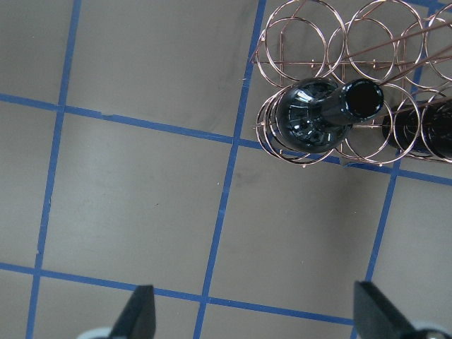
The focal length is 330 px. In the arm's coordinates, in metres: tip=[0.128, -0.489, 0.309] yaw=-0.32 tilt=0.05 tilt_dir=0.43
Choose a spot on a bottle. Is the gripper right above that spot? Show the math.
Bottle: at (318, 112)
Spot straight below the gripper: (228, 197)
Gap right in the image ≈ 0.068 m
Gap up in the image ≈ 0.097 m
Image right, in the arm's axes = (cos(yaw), sin(yaw)) = (cos(-0.32), sin(-0.32)) = (0.949, -0.315)
Image up, in the arm's axes = (-sin(yaw), cos(yaw)) = (0.315, 0.949)
Move = gap right × image right + gap up × image up = 0.068 × (0.949, -0.315) + 0.097 × (0.315, 0.949) = (0.095, 0.071) m
Target = tip + move = (0.128, -0.489) + (0.095, 0.071) = (0.223, -0.418) m
Length of the move = √(0.095² + 0.071²) = 0.119 m
Lined up (within 0.02 m)? 0.119 ≥ 0.02, so no
